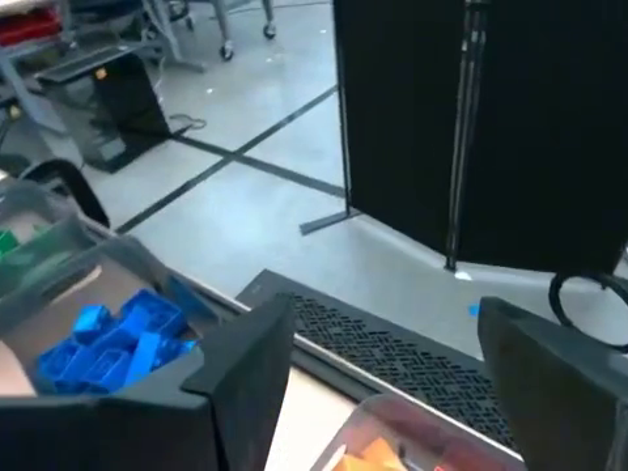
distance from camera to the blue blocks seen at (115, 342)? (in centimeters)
39.5 centimeters
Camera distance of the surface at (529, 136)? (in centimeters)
113.8 centimeters
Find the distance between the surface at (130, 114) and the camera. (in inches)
106.9 inches
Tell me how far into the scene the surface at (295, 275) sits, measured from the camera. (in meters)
1.654 meters
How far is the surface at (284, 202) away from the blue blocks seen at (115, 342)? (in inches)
65.4 inches
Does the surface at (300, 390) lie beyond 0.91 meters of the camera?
no
